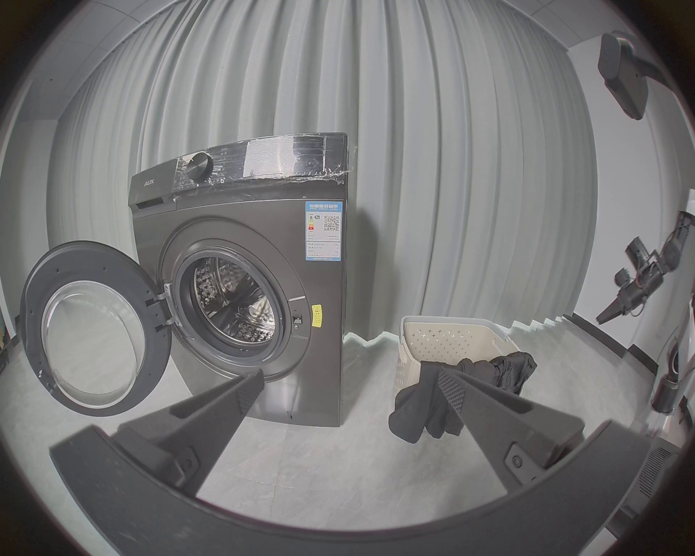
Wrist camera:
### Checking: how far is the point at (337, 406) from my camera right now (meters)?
0.509 m

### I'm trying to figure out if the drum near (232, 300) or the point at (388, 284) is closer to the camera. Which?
the drum near (232, 300)

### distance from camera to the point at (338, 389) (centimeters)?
48.1 cm

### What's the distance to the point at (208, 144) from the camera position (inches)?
27.8 in

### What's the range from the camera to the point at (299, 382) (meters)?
0.471 m

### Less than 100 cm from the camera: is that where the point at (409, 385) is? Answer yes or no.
yes

